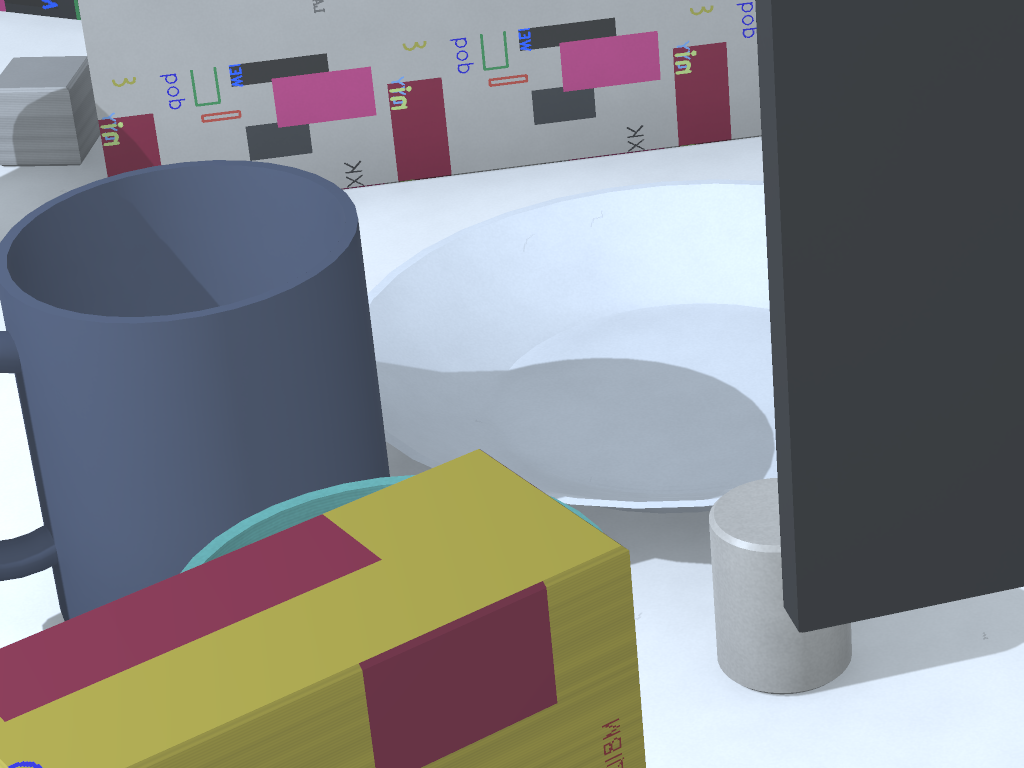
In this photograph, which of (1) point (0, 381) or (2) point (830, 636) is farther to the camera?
(1) point (0, 381)

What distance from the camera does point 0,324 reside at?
866mm

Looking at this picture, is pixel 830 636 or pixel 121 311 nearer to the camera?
pixel 830 636

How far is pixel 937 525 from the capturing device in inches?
18.36

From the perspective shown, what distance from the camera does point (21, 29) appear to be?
108.0cm

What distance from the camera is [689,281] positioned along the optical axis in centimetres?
83.5

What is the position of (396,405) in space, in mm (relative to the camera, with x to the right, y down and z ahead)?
(-31, 6, 763)

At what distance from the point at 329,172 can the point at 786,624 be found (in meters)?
0.323

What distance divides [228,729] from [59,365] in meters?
0.288

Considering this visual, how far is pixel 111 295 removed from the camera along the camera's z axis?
728 mm

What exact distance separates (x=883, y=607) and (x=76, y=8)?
2.215 ft

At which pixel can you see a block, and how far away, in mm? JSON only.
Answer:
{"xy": [47, 112], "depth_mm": 955}

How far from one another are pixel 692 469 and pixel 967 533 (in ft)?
0.923

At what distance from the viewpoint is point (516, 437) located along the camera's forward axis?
2.530 ft

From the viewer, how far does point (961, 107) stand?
1.416 feet

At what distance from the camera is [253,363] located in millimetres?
656

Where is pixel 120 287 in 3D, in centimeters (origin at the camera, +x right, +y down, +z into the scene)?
(-10.0, -2.5, 72.8)
